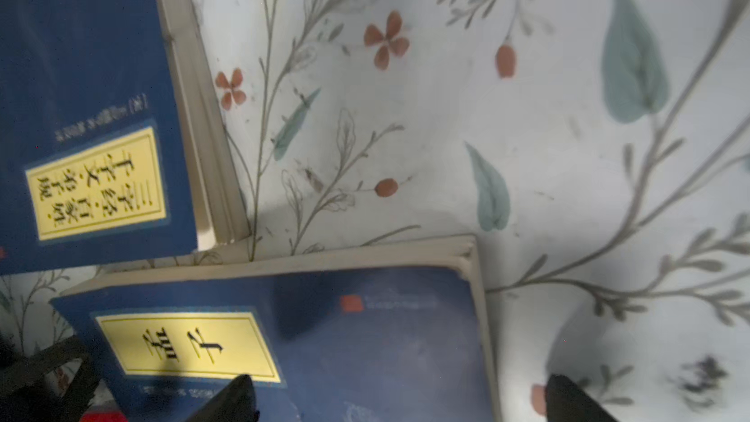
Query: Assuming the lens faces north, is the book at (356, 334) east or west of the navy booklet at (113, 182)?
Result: east
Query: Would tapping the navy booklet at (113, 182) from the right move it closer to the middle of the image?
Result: no
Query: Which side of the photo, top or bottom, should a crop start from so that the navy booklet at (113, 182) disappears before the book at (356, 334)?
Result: top
